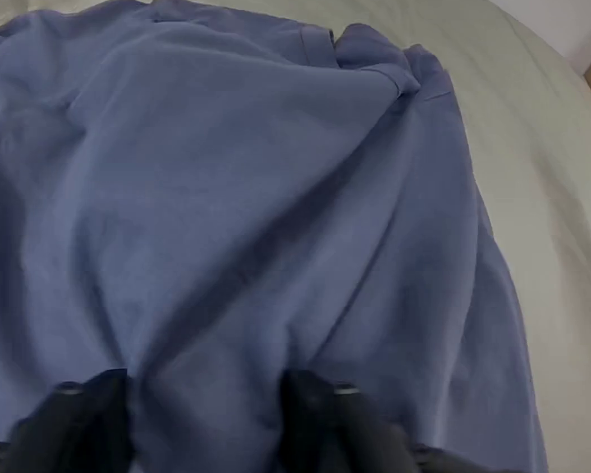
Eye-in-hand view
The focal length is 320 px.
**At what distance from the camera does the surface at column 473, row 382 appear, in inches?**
6.7 inches.

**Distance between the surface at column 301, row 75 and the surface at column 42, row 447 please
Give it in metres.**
0.210 metres.

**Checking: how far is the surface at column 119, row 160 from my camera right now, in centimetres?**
13.8 centimetres.

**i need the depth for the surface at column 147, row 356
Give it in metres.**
0.114 metres.

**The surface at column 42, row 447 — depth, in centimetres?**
5.1 centimetres.

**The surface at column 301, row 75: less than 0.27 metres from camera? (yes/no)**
Yes.

